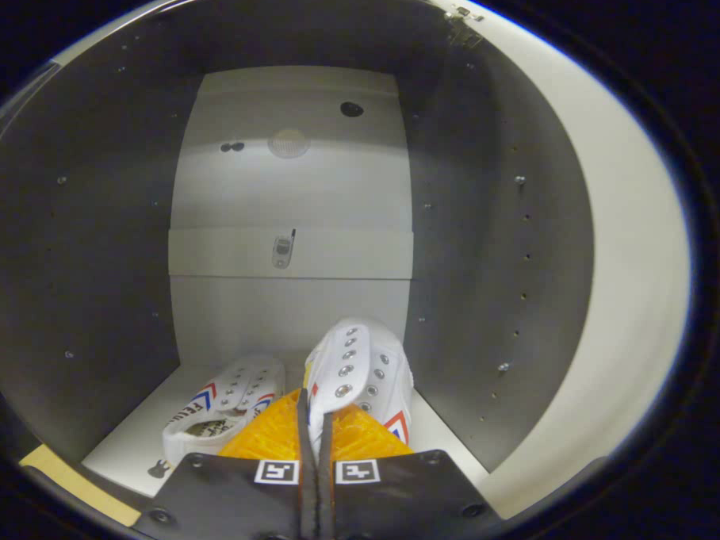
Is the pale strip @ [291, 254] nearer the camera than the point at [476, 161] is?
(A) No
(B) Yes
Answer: (A) No
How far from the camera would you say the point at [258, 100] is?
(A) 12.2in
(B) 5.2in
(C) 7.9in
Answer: (A) 12.2in
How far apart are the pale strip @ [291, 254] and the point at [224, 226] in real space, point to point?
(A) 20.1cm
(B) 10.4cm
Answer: (B) 10.4cm
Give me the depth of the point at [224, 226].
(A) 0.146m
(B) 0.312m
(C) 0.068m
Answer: (B) 0.312m
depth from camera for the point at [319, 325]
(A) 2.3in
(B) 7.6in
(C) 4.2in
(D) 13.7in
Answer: (D) 13.7in
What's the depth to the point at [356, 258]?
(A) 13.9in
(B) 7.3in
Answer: (A) 13.9in
